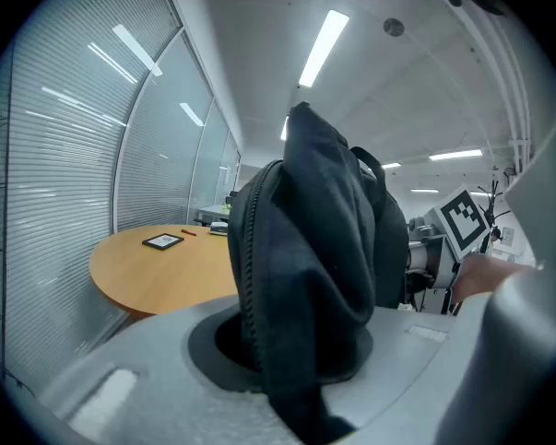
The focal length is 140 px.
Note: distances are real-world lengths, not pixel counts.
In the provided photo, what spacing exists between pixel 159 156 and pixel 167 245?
2.892 feet

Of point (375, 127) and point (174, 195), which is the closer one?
point (174, 195)

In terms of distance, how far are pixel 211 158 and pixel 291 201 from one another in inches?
101.63

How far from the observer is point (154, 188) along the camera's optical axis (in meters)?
0.969

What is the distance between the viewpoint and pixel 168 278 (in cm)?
41.2

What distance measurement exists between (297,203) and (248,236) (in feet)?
0.115

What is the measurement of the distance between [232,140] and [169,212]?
2.621m

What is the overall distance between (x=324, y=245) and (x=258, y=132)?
15.608 ft

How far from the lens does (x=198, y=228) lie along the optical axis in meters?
1.078

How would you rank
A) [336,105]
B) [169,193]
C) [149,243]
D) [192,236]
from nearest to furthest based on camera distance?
[149,243] → [192,236] → [169,193] → [336,105]

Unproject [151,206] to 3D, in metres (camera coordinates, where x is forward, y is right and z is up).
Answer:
(0.977, -1.127, 0.143)

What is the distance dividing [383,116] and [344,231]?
4.366 m

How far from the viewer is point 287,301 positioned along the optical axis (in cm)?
6.0

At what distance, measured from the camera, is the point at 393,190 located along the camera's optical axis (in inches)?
192.77

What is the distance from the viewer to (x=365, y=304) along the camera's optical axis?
64 millimetres

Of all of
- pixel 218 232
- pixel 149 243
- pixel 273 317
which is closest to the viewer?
pixel 273 317

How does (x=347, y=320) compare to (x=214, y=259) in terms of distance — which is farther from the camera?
(x=214, y=259)

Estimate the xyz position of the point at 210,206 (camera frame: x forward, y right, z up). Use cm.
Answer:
(247.4, -127.8, 30.1)

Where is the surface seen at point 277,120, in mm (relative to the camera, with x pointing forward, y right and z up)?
(3322, -7, 2812)

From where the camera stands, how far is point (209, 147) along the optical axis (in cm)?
192.2

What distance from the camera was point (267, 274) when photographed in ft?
0.205

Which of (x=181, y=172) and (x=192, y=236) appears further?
(x=181, y=172)

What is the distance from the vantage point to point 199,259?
2.026 feet
